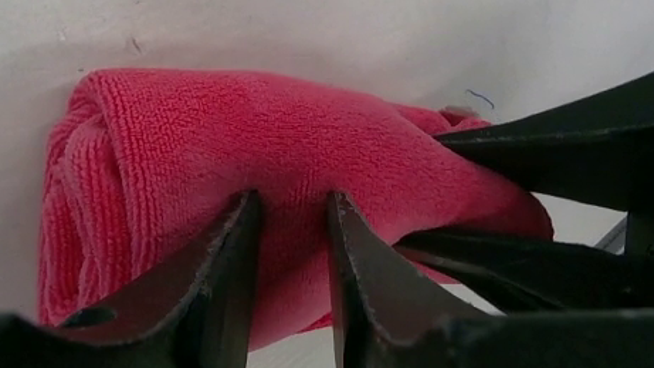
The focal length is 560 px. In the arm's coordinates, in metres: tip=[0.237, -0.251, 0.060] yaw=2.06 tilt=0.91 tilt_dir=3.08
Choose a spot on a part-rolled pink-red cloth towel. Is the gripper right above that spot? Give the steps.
Part-rolled pink-red cloth towel: at (152, 151)
Where the gripper would land: (293, 198)
Offset right in the image ~ -0.038 m
Offset up in the image ~ 0.017 m
Image right, in the arm's axes = (cos(yaw), sin(yaw)) = (cos(2.06), sin(2.06)) = (-0.470, 0.883)
Image up, in the arm's axes = (-sin(yaw), cos(yaw)) = (-0.883, -0.470)
Move = offset right * image right + offset up * image up = -0.038 * (-0.470, 0.883) + 0.017 * (-0.883, -0.470) = (0.003, -0.042) m
Target = tip + move = (0.237, -0.251) + (0.003, -0.042) = (0.240, -0.293) m
Length of the move = sqrt(0.003**2 + (-0.042)**2) = 0.042 m
Lined up (within 0.02 m)? 0.042 >= 0.02, so no
